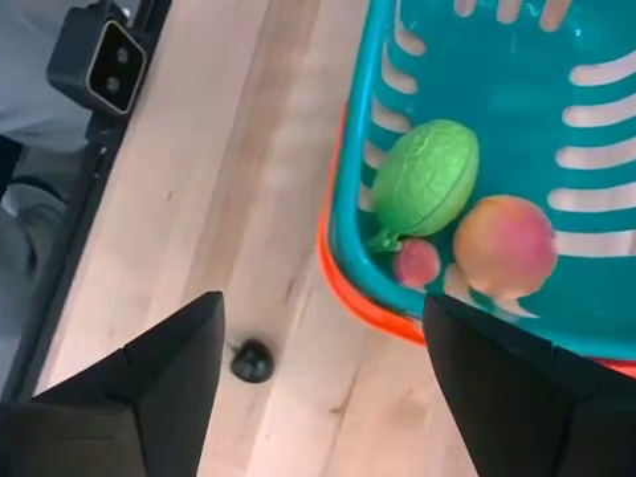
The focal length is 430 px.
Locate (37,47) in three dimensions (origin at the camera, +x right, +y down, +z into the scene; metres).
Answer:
(-0.363, -0.248, 0.534)

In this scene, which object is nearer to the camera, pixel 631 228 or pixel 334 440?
pixel 631 228

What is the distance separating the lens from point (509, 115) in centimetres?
26.9

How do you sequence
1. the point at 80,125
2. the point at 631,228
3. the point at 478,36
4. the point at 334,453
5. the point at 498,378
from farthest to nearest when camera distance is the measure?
the point at 80,125
the point at 478,36
the point at 334,453
the point at 631,228
the point at 498,378

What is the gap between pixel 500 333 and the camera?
0.275 feet

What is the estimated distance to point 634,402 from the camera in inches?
2.43

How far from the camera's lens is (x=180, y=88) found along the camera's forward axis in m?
0.276

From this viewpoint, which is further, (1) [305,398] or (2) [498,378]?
(1) [305,398]

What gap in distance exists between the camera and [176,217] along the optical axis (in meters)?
0.268

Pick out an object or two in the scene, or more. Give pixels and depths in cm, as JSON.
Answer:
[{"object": "green fruit", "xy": [424, 176], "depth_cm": 21.9}]

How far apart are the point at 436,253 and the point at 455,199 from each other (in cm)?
3.2

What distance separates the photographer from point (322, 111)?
0.273m

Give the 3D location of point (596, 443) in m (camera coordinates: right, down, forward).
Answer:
(0.036, 0.027, 0.058)

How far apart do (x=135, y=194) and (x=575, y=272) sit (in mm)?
261

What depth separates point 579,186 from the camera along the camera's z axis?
25.6 cm

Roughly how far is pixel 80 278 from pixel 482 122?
0.270 meters

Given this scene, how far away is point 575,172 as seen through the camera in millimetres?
259

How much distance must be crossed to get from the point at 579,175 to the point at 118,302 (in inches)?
11.31
